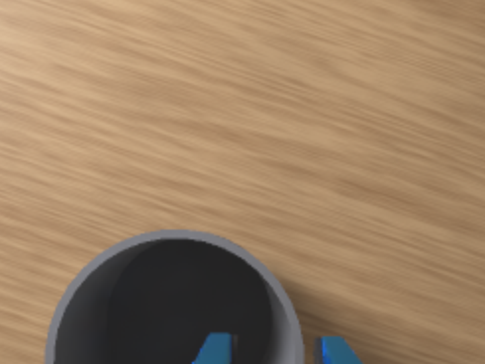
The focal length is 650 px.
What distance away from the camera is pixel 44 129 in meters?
0.327

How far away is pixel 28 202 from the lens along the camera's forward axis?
32.3cm

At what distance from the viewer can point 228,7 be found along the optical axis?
33.5 centimetres

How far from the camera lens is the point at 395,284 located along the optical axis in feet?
1.070

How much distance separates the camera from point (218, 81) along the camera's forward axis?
331 mm

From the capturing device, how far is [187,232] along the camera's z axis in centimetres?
22.1

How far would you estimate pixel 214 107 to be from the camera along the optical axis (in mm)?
330

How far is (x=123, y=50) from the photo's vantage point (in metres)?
0.331

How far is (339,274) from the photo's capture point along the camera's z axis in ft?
1.068
